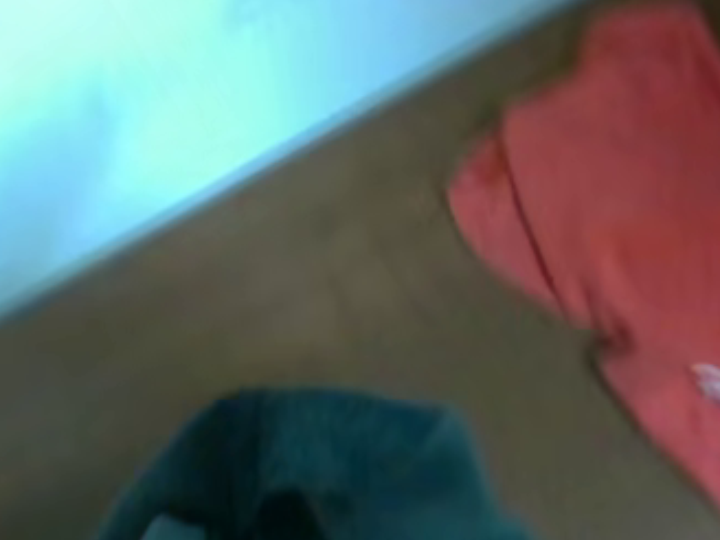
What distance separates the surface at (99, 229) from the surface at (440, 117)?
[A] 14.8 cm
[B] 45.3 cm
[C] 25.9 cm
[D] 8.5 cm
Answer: C
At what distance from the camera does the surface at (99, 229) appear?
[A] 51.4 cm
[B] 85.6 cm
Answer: A
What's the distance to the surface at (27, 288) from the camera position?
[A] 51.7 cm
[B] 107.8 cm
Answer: A
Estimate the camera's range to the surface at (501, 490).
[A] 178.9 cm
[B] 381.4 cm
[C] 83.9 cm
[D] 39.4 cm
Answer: D
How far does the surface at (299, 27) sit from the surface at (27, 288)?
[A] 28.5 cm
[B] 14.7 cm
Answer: A
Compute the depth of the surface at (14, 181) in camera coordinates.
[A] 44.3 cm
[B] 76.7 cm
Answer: A
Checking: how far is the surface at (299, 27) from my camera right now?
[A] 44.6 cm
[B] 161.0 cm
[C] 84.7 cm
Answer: A
